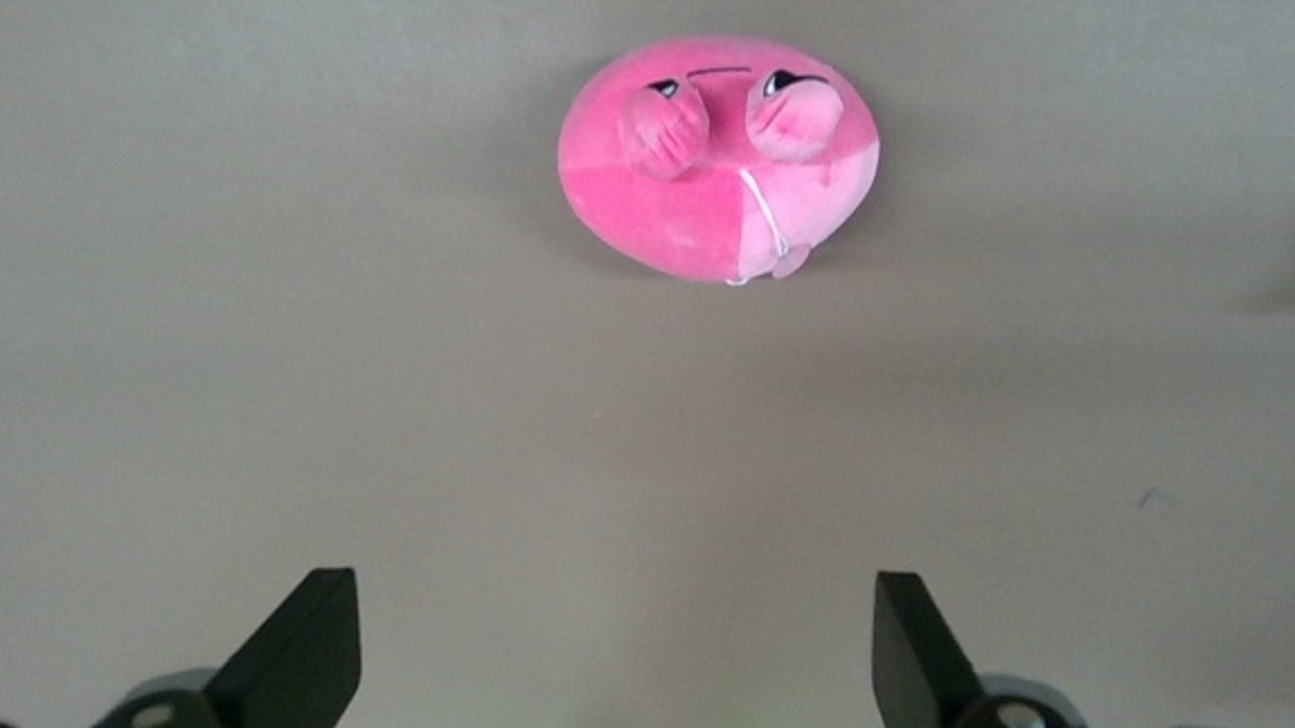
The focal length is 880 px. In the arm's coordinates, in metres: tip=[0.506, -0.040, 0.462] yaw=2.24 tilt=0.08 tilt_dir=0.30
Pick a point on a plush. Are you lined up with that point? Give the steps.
Plush: pixel (717, 154)
Spot straight below the gripper: (676, 276)
Offset right in the image ≈ 0.026 m
Offset up in the image ≈ 0.086 m
Image right, in the arm's axes = (cos(yaw), sin(yaw)) = (cos(2.24), sin(2.24)) = (-0.620, 0.784)
Image up, in the arm's axes = (-sin(yaw), cos(yaw)) = (-0.784, -0.620)
Move = offset right · image right + offset up · image up = 0.026 · (-0.620, 0.784) + 0.086 · (-0.784, -0.620) = (-0.084, -0.033) m
Target = tip + move = (0.506, -0.040) + (-0.084, -0.033) = (0.422, -0.073) m
Length of the move = √((-0.084)² + (-0.033)²) = 0.090 m
Lined up (within 0.02 m)? 0.090 ≥ 0.02, so no
